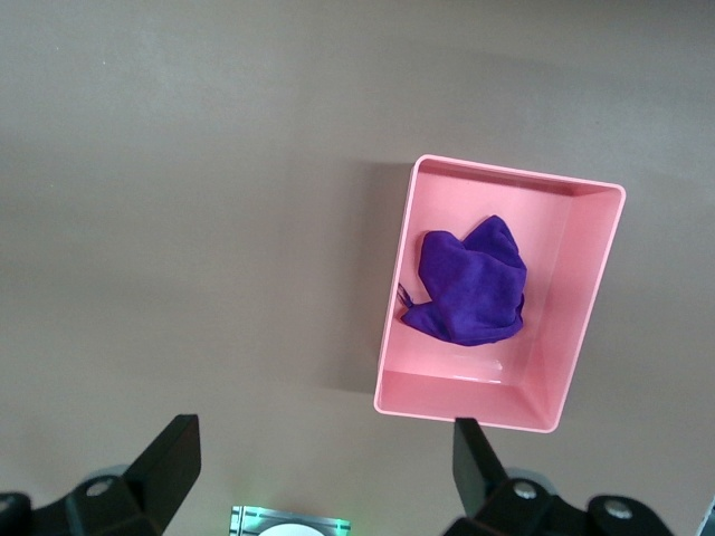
Operator: Looking at the picture, what's the actual width of the purple fuzzy cloth?
a: 8.7 centimeters b: 13.8 centimeters
Robot: b
Operator: What is the distance between the camera and the purple fuzzy cloth?
a: 55.9 centimeters b: 90.2 centimeters
Robot: a
Operator: How far off is the pink bin at (x=581, y=290) from the purple fuzzy cloth at (x=469, y=281)?
a: 27.7 centimeters b: 13.9 centimeters
Robot: b
